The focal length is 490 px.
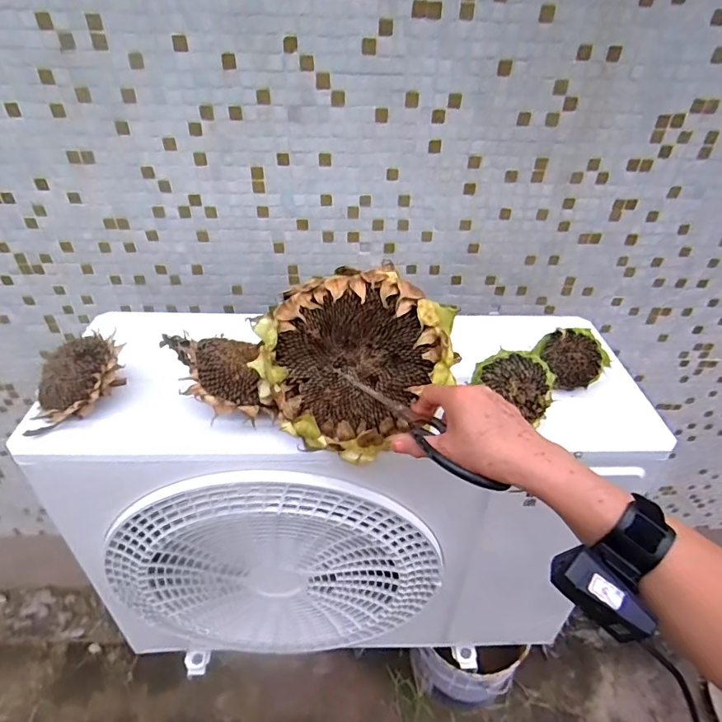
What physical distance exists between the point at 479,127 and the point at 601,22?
7.61 inches

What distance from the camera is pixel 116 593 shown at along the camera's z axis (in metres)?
0.730

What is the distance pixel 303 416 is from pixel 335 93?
0.475 meters

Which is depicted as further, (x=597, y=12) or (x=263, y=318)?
(x=597, y=12)

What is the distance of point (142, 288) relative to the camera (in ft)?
2.939

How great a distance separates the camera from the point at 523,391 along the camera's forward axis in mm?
571

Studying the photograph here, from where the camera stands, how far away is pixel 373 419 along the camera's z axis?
54.6 centimetres

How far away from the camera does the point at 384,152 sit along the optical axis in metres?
0.754

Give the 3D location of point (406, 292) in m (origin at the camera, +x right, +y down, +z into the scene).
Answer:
(0.052, -0.078, 0.549)

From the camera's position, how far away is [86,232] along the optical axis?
0.820 m

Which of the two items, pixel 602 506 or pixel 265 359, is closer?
pixel 602 506

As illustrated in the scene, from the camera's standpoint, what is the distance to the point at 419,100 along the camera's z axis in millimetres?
707

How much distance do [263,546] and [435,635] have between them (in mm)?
436

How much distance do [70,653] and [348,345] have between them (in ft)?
4.748

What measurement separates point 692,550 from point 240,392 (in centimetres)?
44.3

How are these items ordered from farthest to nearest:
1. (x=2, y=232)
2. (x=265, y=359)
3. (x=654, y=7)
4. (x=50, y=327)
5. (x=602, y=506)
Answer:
(x=50, y=327)
(x=2, y=232)
(x=654, y=7)
(x=265, y=359)
(x=602, y=506)

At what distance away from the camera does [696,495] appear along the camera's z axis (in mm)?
1311

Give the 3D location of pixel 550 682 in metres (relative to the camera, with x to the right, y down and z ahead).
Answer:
(0.513, 0.867, 1.311)

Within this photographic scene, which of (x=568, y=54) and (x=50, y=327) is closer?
(x=568, y=54)

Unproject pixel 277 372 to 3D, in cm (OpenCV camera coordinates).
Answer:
(-9.5, 1.4, 55.2)

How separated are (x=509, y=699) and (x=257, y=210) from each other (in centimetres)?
137.0

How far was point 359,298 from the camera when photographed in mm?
548

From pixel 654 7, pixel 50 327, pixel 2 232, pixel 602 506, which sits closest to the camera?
pixel 602 506
